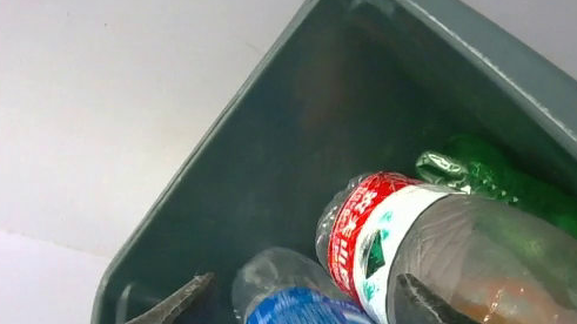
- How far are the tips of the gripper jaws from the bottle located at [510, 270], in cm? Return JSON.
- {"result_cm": 6.4}
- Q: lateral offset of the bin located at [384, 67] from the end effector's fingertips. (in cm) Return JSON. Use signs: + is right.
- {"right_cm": 3.8}
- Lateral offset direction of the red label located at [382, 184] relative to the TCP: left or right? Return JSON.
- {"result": "right"}
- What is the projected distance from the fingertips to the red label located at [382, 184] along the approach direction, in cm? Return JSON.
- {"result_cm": 6.9}
